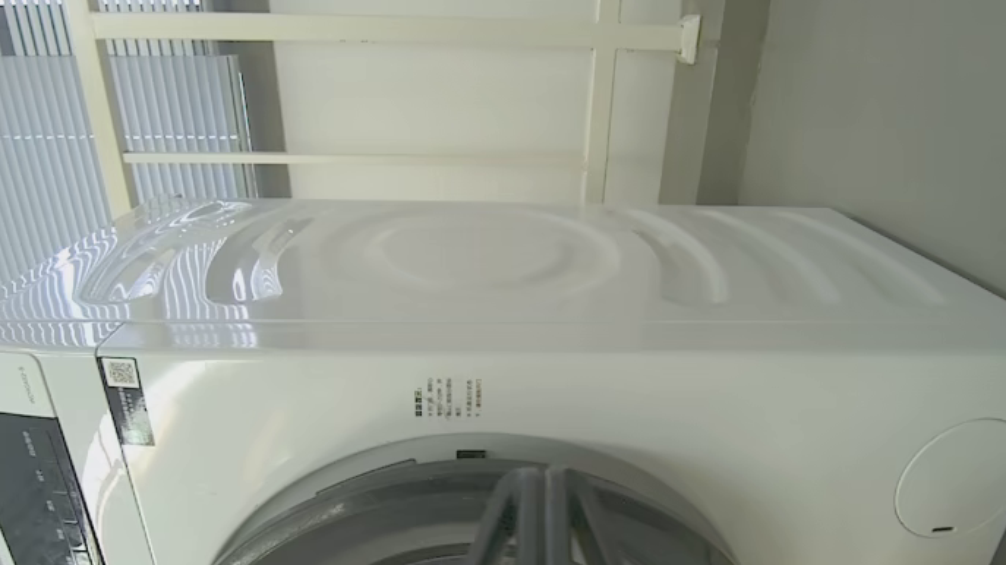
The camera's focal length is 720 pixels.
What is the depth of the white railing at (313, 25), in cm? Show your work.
Physical size: about 75.9 cm
Edges: (69, 32), (620, 17)
Apparent size = sqrt((620 - 69)^2 + (32 - 17)^2) = 551 px
Distance = focal length * physical size / apparent size = 720 * 75.9 / 551 = 99.2 cm
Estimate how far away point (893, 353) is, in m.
0.456
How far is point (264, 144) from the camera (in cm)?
110.8
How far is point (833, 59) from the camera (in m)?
0.841
